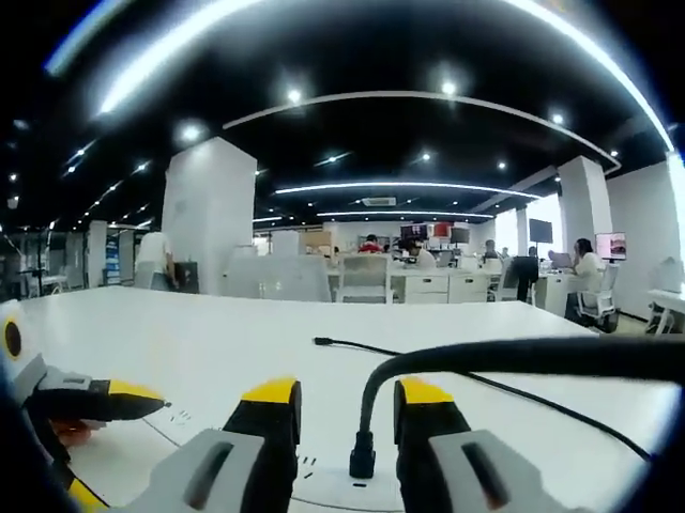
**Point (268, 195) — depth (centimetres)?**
477 centimetres

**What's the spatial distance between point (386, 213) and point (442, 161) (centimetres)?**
177 centimetres

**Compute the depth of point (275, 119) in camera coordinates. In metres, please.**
2.52 metres

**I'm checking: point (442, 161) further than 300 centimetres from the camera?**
yes

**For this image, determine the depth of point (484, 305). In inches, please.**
24 inches

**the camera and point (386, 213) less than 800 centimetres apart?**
yes

